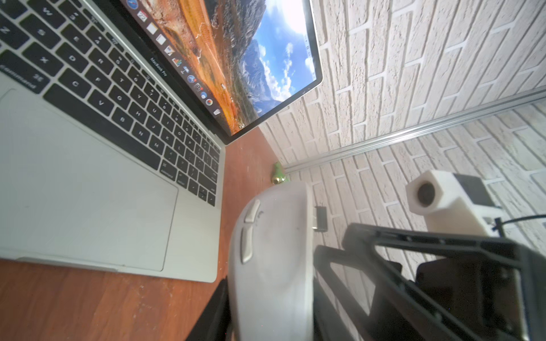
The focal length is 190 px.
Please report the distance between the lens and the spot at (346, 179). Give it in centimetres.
76.0 centimetres
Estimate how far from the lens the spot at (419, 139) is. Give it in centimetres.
71.1 centimetres
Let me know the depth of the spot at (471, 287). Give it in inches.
4.4 inches
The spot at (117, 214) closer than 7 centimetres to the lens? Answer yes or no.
no
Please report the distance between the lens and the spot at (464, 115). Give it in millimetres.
668 millimetres
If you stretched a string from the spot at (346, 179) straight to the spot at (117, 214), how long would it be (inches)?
29.2 inches
